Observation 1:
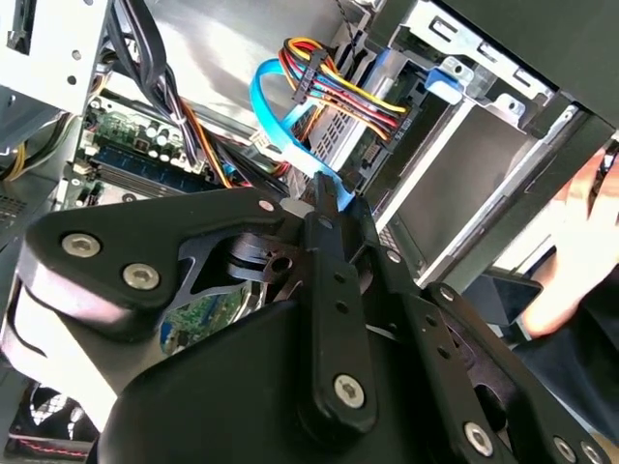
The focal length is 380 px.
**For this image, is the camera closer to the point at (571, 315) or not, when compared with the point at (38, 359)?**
no

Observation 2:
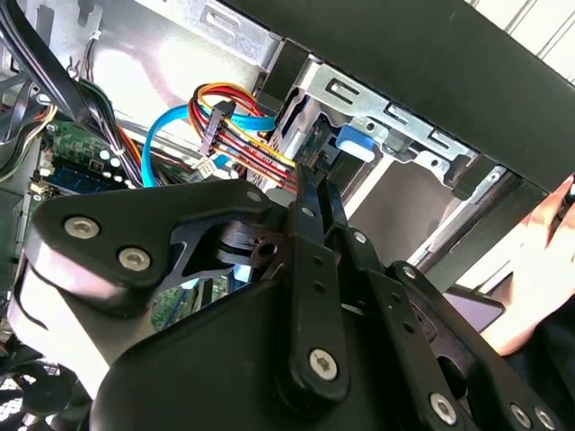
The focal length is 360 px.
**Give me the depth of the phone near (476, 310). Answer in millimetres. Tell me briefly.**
Somewhere near 461 mm.

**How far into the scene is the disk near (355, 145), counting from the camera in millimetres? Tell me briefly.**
I'd say 147 mm.

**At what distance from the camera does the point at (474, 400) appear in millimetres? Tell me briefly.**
Close to 85 mm.

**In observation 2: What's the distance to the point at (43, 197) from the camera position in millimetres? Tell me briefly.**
About 315 mm from the camera.

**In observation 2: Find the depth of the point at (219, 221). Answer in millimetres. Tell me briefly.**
Maybe 100 mm.

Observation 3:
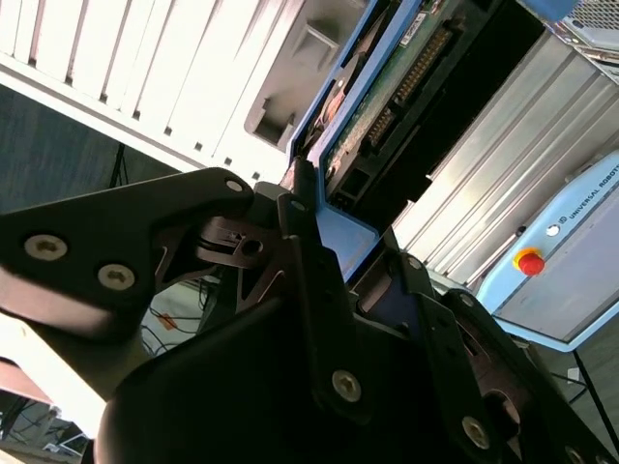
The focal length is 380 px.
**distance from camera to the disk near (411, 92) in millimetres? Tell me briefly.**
Its depth is about 116 mm.

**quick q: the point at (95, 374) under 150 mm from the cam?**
yes

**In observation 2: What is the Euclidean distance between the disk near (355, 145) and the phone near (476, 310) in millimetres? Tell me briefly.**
Just about 415 mm.

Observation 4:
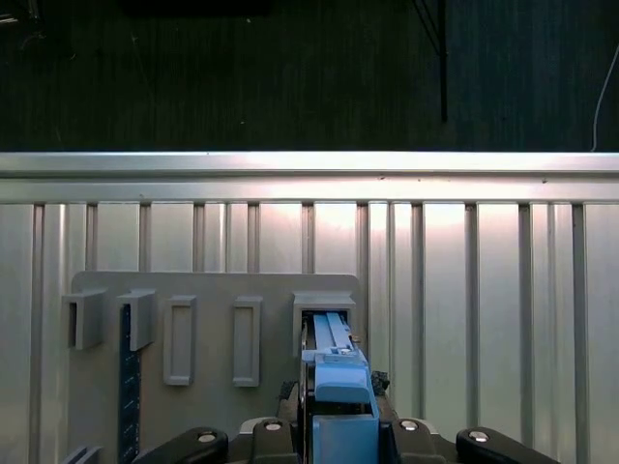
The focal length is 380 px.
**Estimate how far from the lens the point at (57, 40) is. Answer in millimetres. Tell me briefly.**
Approximately 1098 mm.

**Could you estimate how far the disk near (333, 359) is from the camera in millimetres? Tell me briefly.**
It's roughly 132 mm from the lens.

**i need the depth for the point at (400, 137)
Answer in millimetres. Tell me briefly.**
Roughly 1092 mm.

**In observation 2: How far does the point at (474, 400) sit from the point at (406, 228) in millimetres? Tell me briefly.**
142 mm

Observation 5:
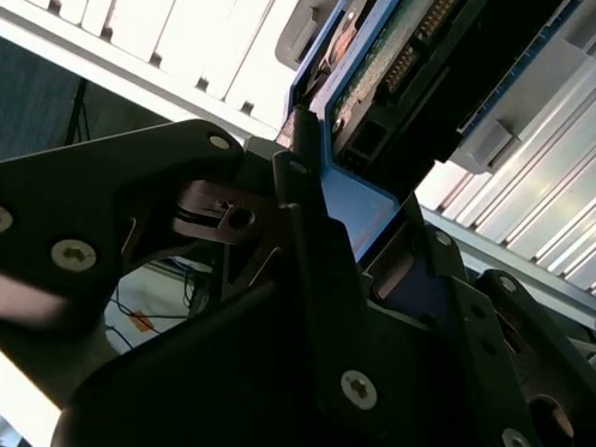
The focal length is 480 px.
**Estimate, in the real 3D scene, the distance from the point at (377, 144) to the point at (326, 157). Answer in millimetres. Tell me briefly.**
About 14 mm apart.

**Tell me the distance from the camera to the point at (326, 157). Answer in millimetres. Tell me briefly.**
About 131 mm.

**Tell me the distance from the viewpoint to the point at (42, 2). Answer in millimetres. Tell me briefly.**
The camera is 343 mm from the point at (42, 2).

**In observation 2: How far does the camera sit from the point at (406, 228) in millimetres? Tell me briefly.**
219 mm or so.

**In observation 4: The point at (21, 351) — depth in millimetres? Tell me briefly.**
Depth: 273 mm.

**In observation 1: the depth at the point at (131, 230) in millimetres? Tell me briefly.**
Somewhere near 79 mm.

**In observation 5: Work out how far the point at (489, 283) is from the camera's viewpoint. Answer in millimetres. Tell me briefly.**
Close to 122 mm.

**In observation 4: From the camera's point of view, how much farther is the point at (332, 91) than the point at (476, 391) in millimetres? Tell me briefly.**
Just about 820 mm.

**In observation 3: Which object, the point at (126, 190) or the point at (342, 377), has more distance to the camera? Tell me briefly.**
The point at (126, 190) sits farther back.

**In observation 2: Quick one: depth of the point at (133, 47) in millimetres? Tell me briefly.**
It's 267 mm away.

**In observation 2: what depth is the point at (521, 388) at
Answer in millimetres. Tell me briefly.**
Roughly 86 mm from the viewpoint.

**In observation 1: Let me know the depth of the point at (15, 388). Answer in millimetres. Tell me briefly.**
Roughly 316 mm from the viewpoint.

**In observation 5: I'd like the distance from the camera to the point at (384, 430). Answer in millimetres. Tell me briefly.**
Around 64 mm.

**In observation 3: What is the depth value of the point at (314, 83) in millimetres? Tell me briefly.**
424 mm from the camera.

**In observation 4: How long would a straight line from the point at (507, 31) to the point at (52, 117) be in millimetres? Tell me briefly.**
Approximately 1354 mm.

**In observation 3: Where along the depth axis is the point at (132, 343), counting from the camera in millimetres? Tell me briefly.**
71 mm from the camera.

